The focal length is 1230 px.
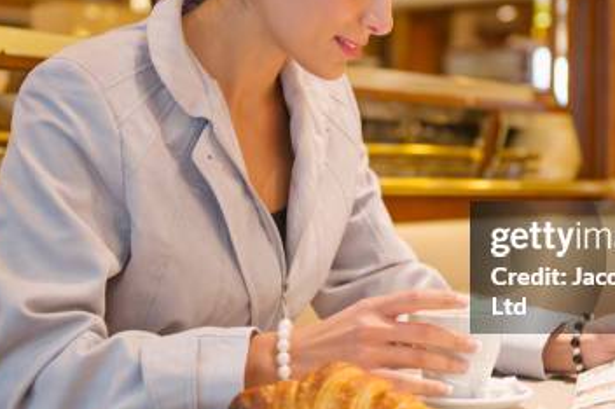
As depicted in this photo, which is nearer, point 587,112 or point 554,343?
point 554,343

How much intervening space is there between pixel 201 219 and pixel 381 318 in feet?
1.20

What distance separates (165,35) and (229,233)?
24 centimetres

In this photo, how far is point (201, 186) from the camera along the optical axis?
1392 millimetres

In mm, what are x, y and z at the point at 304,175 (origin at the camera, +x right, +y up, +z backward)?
(-3, 36, -1538)

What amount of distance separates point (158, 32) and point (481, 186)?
166 centimetres

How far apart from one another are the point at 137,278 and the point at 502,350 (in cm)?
40

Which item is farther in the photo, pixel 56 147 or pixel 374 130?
pixel 374 130

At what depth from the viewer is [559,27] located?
366 centimetres

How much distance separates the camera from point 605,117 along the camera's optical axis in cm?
384

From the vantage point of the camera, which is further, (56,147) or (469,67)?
(469,67)

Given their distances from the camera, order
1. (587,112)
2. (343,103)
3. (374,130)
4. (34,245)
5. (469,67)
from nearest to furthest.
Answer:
(34,245) < (343,103) < (374,130) < (587,112) < (469,67)

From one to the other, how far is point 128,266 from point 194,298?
9cm

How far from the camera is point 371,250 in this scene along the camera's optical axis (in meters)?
1.72

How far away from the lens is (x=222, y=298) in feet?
4.63

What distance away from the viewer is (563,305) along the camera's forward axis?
119 centimetres

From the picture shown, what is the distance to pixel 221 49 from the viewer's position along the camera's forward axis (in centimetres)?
154

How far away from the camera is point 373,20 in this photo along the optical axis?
1468mm

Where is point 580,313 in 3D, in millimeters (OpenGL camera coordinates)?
(289, -116, -1297)

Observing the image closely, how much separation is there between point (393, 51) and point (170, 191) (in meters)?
9.68

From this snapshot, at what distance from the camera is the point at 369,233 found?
1.71 metres

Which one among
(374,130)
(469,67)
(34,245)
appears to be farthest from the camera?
(469,67)

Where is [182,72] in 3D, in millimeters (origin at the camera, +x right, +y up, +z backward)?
(-140, 148, -1392)
